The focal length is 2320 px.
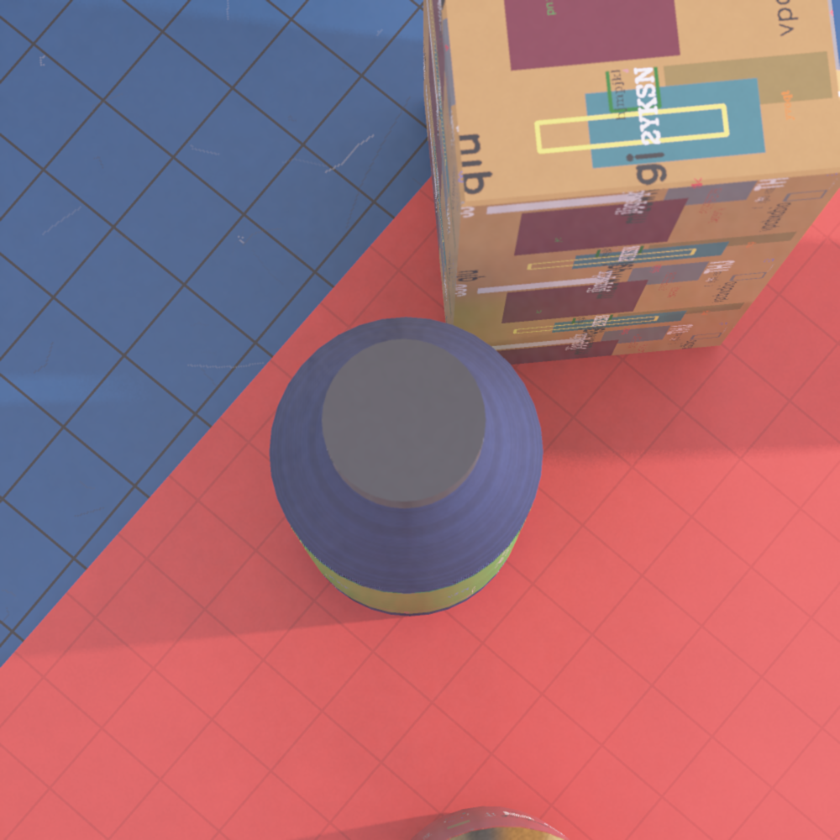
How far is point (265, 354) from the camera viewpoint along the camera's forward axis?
0.589 metres

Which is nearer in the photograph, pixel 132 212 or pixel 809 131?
pixel 809 131

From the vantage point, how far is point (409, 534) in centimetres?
45.0

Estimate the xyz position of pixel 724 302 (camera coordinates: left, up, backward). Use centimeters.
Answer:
(-6.9, 2.6, -52.5)

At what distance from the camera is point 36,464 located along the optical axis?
585 mm

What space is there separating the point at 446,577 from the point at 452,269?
0.220 feet

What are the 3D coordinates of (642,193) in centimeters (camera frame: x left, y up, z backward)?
(-3.9, 4.0, -40.7)

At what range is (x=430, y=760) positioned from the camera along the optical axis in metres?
0.574

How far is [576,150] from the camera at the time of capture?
40.5cm

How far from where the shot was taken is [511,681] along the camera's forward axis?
1.890ft

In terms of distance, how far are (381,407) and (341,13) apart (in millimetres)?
204

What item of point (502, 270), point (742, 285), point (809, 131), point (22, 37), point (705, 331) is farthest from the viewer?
point (22, 37)

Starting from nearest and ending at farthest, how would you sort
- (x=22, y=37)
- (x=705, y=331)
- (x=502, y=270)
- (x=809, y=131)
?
(x=809, y=131) → (x=502, y=270) → (x=705, y=331) → (x=22, y=37)

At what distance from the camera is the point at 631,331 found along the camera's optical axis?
55.2cm

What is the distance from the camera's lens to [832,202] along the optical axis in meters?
0.592

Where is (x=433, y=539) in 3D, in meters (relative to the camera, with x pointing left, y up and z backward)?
(-0.003, -0.023, -0.454)

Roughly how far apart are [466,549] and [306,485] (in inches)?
1.36

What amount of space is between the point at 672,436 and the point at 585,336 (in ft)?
0.151

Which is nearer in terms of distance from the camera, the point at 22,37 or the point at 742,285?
the point at 742,285

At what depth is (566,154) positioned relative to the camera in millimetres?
405

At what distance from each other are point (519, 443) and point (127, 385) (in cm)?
15.8

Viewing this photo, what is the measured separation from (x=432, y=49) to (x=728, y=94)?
99 millimetres
